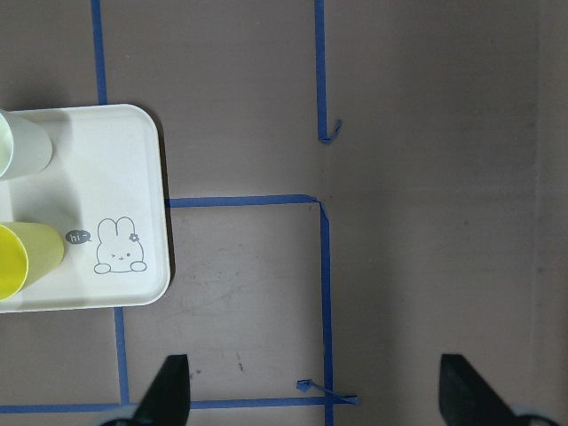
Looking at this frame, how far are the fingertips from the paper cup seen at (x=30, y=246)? Looks like 35.6 centimeters.
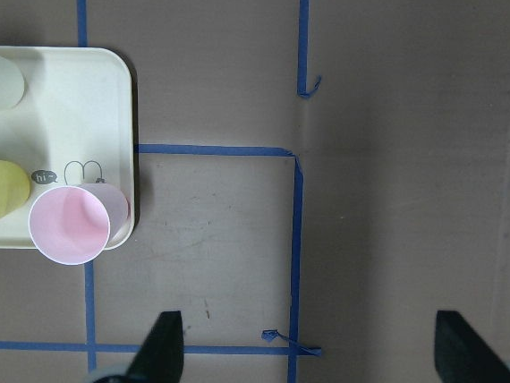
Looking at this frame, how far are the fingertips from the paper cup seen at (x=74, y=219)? Looks like 37.3 centimeters.
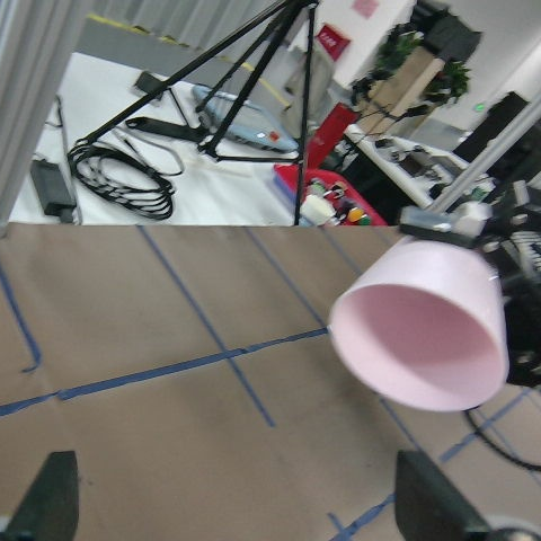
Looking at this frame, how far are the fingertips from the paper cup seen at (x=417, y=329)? Looks like 16.5 centimeters.
